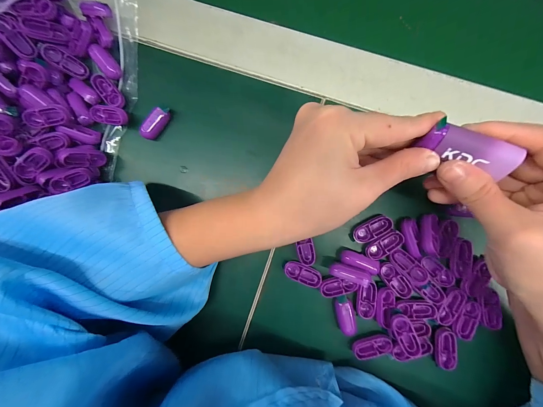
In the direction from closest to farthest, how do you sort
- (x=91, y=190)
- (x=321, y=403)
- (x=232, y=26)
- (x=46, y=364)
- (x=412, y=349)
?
(x=46, y=364) < (x=321, y=403) < (x=91, y=190) < (x=412, y=349) < (x=232, y=26)

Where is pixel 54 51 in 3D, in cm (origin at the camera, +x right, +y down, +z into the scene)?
(-19.1, -13.4, 21.8)

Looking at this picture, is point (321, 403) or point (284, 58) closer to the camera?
point (321, 403)

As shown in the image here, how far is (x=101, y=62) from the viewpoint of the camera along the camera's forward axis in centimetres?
22.5

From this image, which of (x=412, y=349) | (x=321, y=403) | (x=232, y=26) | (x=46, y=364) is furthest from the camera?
(x=232, y=26)

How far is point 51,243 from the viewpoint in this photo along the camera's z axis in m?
0.16

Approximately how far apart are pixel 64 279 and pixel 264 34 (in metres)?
0.25

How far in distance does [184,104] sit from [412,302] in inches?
10.83

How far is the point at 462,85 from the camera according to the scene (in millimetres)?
217

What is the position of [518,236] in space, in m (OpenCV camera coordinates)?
(0.130, 0.017, 0.131)

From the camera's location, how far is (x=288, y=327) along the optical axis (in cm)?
23.6

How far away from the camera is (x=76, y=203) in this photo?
0.17m

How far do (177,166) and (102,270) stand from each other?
0.359 feet

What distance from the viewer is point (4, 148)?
0.647 ft

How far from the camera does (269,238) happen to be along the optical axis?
6.03 inches

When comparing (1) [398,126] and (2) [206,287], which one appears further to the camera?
(2) [206,287]

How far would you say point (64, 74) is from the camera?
22.8 cm

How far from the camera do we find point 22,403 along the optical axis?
0.360 feet

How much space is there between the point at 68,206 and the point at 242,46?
196 mm

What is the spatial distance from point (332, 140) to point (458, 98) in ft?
0.55

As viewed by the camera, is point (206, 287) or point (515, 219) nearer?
point (515, 219)

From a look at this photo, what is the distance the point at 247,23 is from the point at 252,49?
25mm

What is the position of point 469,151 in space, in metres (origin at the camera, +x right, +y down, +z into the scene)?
(0.115, -0.030, 0.143)
